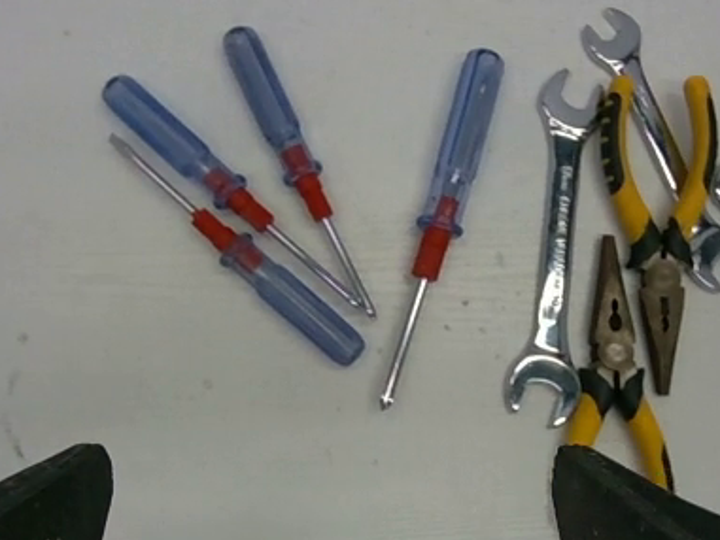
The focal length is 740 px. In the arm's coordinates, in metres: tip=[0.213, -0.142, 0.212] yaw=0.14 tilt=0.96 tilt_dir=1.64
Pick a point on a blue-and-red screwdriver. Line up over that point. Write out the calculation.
Blue-and-red screwdriver: at (480, 72)
Where the gripper would land: (307, 444)
Gap right in the picture ≈ 0.085 m
Gap up in the picture ≈ 0.183 m
Picture right, in the arm's axes = (cos(yaw), sin(yaw)) = (cos(0.14), sin(0.14)) = (0.990, 0.140)
Picture up, in the arm's axes = (-sin(yaw), cos(yaw)) = (-0.140, 0.990)
Move = gap right × picture right + gap up × picture up = 0.085 × (0.990, 0.140) + 0.183 × (-0.140, 0.990) = (0.059, 0.193) m
New position = tip + move = (0.213, -0.142) + (0.059, 0.193) = (0.272, 0.051) m
Distance to move = √(0.059² + 0.193²) = 0.202 m
Lined up to begin with (within 0.02 m)? 0.202 ≥ 0.02, so no
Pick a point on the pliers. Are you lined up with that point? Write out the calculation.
Pliers: at (611, 380)
Where the gripper would land: (307, 444)
Gap right in the picture ≈ 0.151 m
Gap up in the picture ≈ 0.030 m
Picture right, in the arm's axes = (cos(yaw), sin(yaw)) = (cos(0.14), sin(0.14)) = (0.990, 0.140)
Picture up, in the arm's axes = (-sin(yaw), cos(yaw)) = (-0.140, 0.990)
Move = gap right × picture right + gap up × picture up = 0.151 × (0.990, 0.140) + 0.030 × (-0.140, 0.990) = (0.145, 0.051) m
New position = tip + move = (0.213, -0.142) + (0.145, 0.051) = (0.358, -0.091) m
Distance to move = √(0.145² + 0.051²) = 0.154 m
Lined up (within 0.02 m)? 0.154 ≥ 0.02, so no
